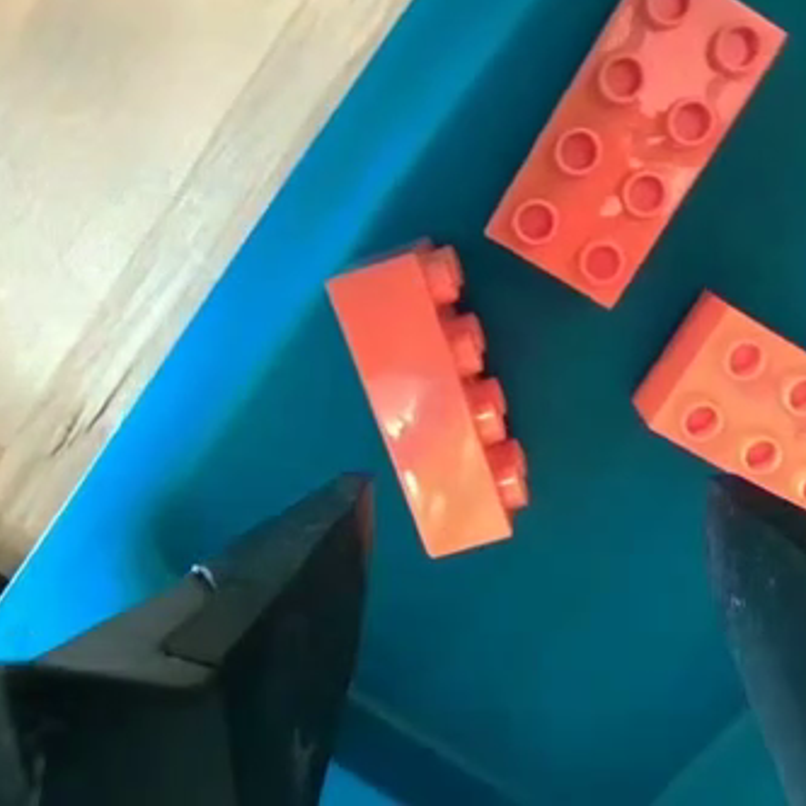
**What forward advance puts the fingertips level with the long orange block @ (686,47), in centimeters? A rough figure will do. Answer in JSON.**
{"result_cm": 7}

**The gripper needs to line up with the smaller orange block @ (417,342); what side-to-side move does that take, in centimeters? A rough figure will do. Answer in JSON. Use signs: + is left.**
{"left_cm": 2}

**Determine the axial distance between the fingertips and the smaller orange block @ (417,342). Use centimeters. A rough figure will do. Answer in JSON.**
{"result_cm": 6}

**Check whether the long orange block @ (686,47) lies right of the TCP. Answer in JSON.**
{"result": true}

